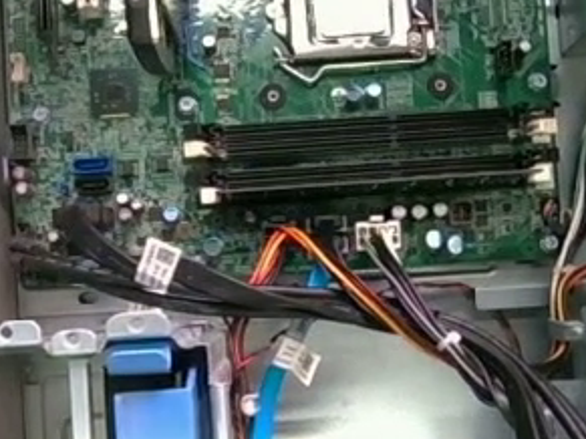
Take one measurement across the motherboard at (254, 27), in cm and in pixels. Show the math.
Real span ≈ 24.2 cm
Endpoints: (6, 33), (543, 22)
Span in the image = √((543 - 6)² + (33 - 22)²) = 537 px
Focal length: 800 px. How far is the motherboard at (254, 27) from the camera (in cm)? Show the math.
Depth = focal length × real span / span in the image = 800 × 24.2 / 537 = 36.1 cm
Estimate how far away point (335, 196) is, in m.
0.348
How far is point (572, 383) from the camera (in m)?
0.310
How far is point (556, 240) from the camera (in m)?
0.352
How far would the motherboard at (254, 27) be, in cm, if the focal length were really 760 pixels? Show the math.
Depth = focal length × real span / span in the image = 760 × 24.2 / 537 = 34.2 cm
